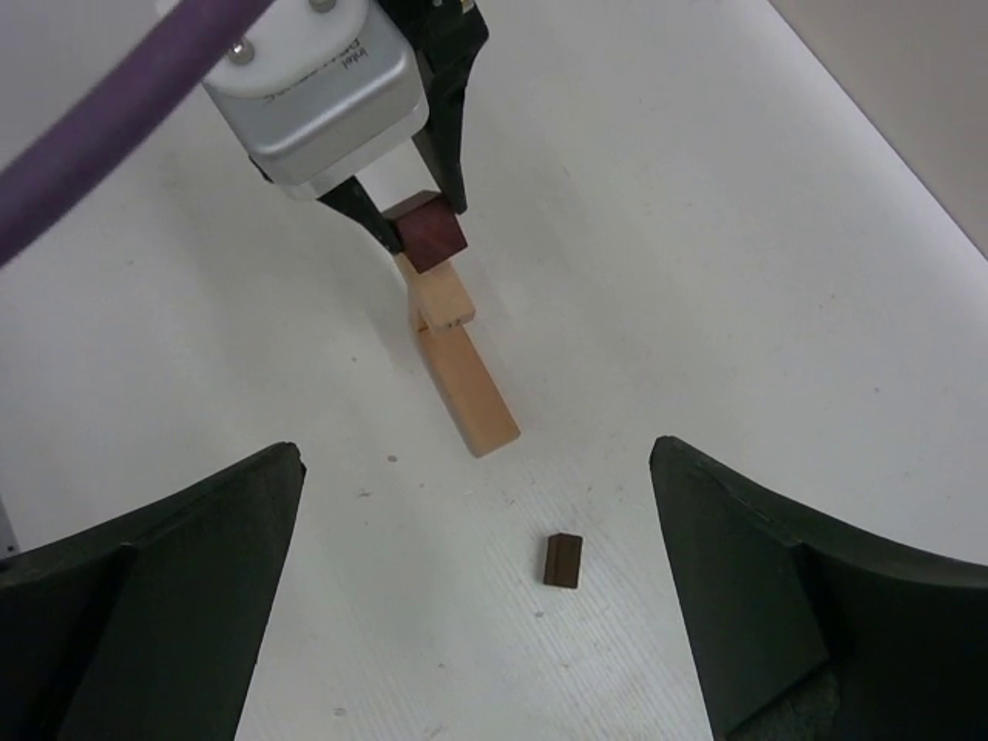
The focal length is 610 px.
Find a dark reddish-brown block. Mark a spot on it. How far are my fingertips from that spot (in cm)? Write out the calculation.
Where the fingertips would meet: pixel (475, 454), depth ≈ 14.9 cm
Dark reddish-brown block: pixel (423, 219), depth ≈ 28.9 cm
Ahead = object depth − fingertip depth = 28.9 − 14.9 = 14.0 cm
Right of the fingertips ≈ -3.0 cm
Down from the fingertips ≈ -9.3 cm
Total distance = √(ahead² + right² + down²) = √(14.0² + (-3.0)² + (-9.3)²) = 17.1 cm
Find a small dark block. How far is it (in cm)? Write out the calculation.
Position in the image: (564, 551)
Edges: (560, 585), (566, 535)
Size in the image = √((566 − 560)² + (585 − 535)²) = 50 px
True size ≈ 2.8 cm
Distance = focal length × true size ÷ size in the image = 610 × 2.8 ÷ 50 = 34.2 cm
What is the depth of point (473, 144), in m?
0.462
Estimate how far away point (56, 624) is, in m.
0.068
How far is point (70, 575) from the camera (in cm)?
7.3
